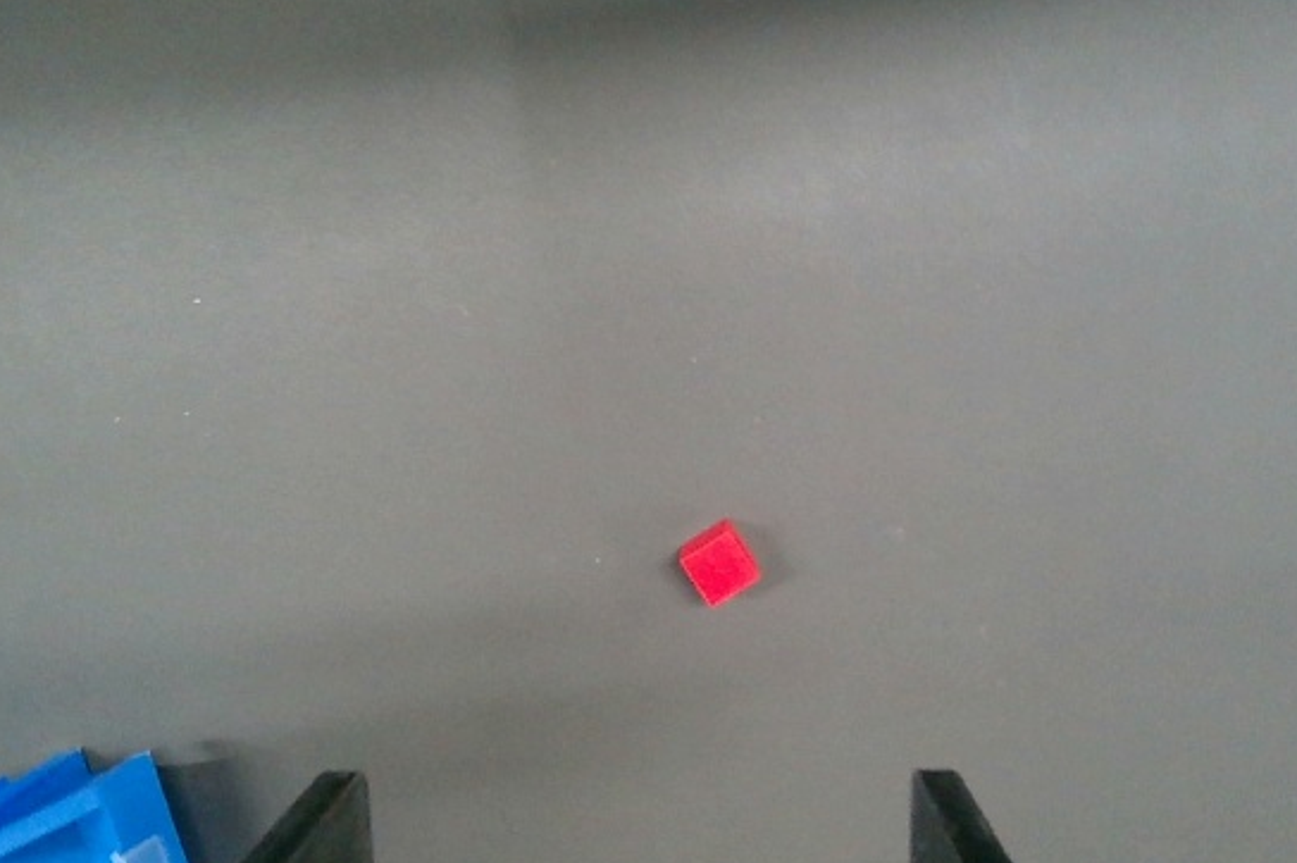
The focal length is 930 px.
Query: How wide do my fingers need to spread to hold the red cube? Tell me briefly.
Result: Maybe 0.039 meters.
